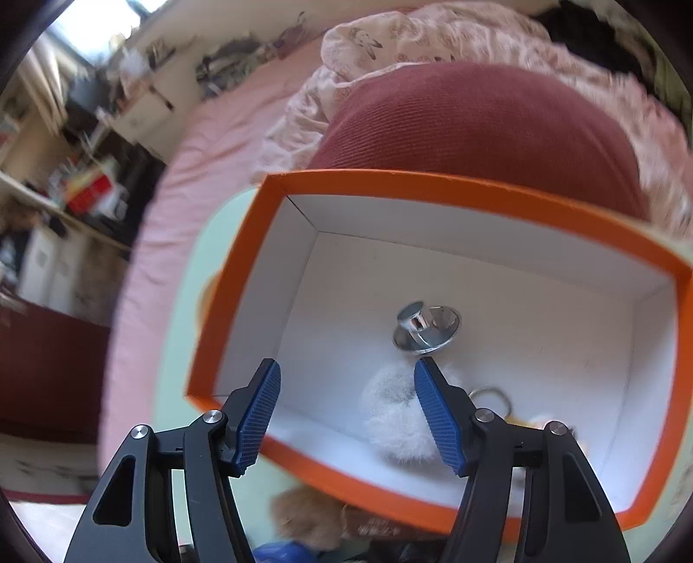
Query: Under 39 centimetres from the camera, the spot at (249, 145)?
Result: no
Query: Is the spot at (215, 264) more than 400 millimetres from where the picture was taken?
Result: no
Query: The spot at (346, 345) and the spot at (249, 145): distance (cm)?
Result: The distance is about 64.7 centimetres.
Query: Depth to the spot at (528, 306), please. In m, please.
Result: 0.128 metres, roughly.
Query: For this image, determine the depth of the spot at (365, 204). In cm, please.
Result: About 13.5 centimetres from the camera.
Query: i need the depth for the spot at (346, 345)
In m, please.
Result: About 0.157 metres.
